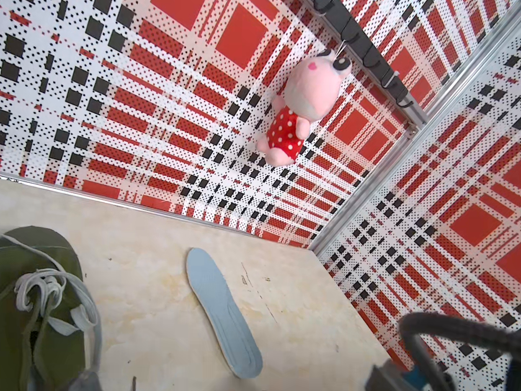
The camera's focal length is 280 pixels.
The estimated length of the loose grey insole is 231 millimeters.
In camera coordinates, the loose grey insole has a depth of 462 millimeters.
